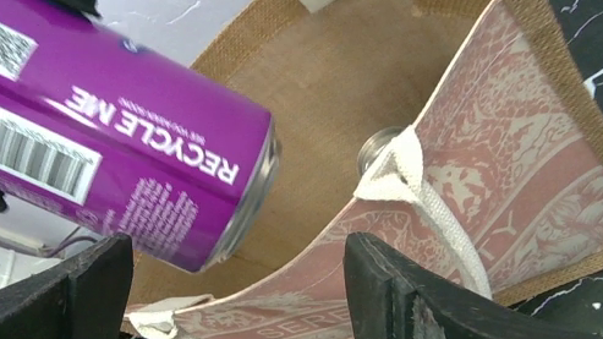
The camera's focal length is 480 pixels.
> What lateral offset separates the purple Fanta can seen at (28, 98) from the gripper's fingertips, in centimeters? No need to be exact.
Approximately 6 cm left.
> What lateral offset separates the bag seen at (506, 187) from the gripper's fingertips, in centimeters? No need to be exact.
Approximately 14 cm right.
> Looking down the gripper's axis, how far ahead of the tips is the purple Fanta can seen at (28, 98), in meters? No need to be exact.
Still 0.02 m.
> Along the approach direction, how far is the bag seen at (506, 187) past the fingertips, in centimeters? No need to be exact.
Around 8 cm to go.
